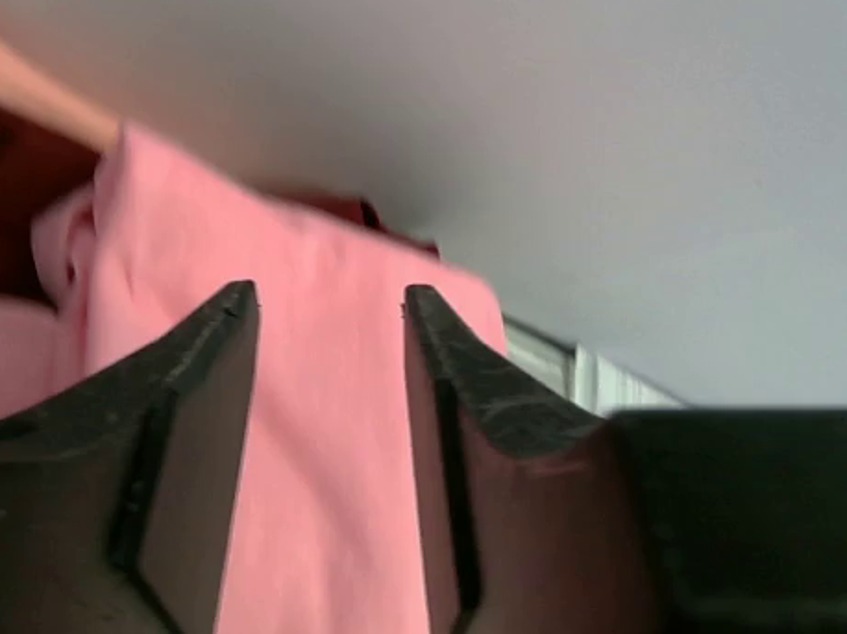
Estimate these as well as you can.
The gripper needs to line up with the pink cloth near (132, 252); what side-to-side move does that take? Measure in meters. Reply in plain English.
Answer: Lining my fingers up with the pink cloth near (132, 252) takes a sideways move of 0.056 meters left.
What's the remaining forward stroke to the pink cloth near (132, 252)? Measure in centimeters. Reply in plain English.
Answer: Depth-wise, along the approach, the pink cloth near (132, 252) lies in front of the fingers by 3.7 centimeters.
